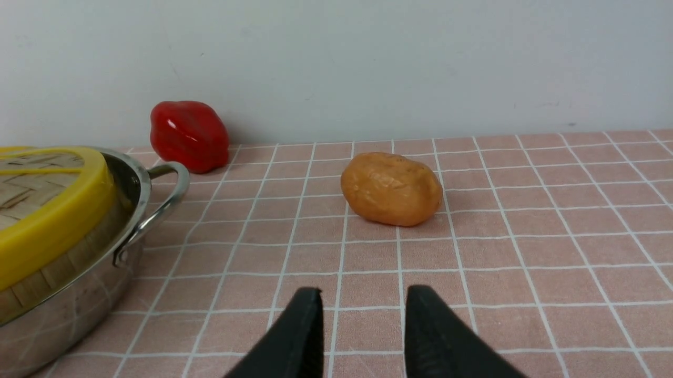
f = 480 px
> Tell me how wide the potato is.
6.0 cm
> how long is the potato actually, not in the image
9.0 cm
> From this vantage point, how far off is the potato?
39.0 cm
